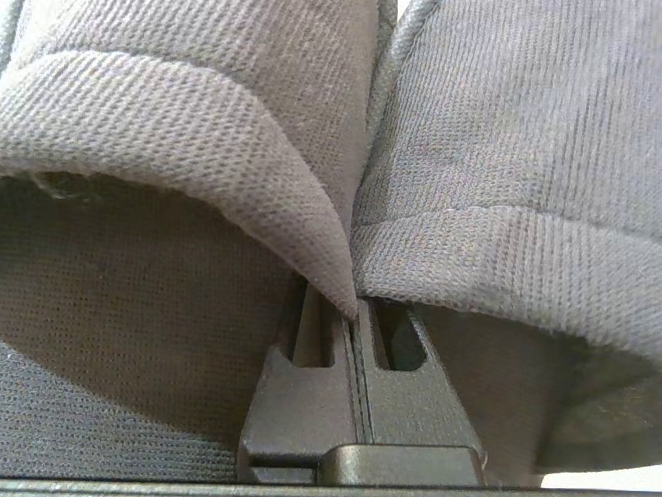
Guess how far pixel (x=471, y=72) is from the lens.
Depth: 13.3 cm.
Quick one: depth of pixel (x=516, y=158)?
Estimated at 12.2 cm.
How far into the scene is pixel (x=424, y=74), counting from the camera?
Estimated at 13.7 cm.
